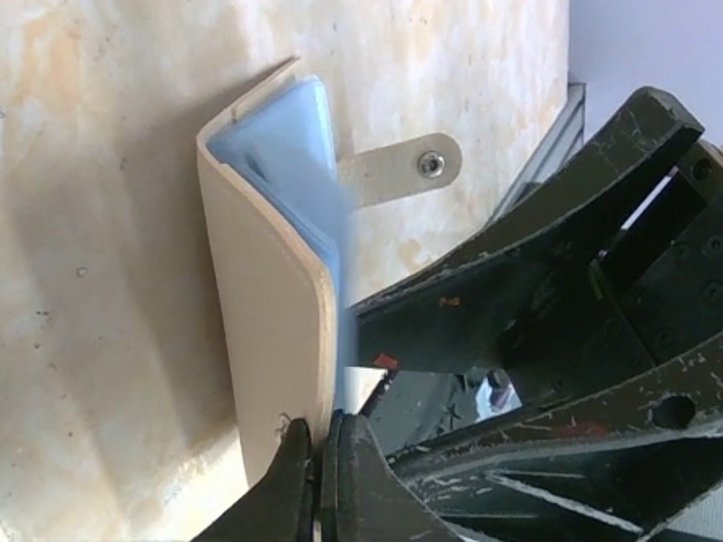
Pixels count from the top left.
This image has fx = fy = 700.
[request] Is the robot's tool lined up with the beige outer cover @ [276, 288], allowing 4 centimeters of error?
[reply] Yes
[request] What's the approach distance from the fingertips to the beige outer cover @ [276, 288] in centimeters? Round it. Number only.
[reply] 3
